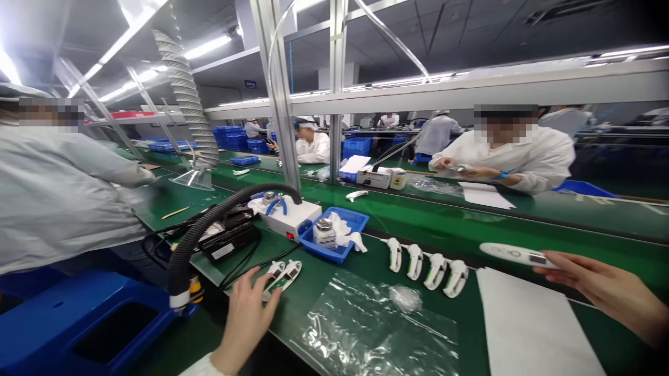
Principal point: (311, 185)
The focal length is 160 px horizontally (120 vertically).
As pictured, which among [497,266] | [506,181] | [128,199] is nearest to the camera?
[497,266]

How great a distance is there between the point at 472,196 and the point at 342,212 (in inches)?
25.19

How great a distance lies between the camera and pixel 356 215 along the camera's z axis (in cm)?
54.2

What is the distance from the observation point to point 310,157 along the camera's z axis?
50.94 inches

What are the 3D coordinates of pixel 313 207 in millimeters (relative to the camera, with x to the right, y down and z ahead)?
(5, 93, 521)

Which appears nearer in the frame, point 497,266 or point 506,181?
point 497,266

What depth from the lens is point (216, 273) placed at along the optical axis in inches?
16.69

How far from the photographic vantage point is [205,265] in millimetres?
446

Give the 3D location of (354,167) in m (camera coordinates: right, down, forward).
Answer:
(0.268, -0.152, 1.031)

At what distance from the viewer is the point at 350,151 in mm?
3359

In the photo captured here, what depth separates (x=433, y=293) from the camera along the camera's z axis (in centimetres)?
34.5

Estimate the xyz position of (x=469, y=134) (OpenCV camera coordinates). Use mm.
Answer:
(845, -367, 876)

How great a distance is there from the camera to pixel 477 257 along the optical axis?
396 mm

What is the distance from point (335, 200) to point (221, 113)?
2.580 feet

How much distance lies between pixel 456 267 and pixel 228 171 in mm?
1360

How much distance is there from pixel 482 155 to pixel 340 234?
92.1 cm

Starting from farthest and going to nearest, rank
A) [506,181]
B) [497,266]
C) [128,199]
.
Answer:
[128,199] > [506,181] > [497,266]

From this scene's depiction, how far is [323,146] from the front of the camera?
1.272m

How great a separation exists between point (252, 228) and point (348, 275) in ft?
1.034

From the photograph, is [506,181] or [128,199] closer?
[506,181]

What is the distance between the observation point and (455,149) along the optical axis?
0.918 meters

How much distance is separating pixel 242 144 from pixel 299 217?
5770 mm
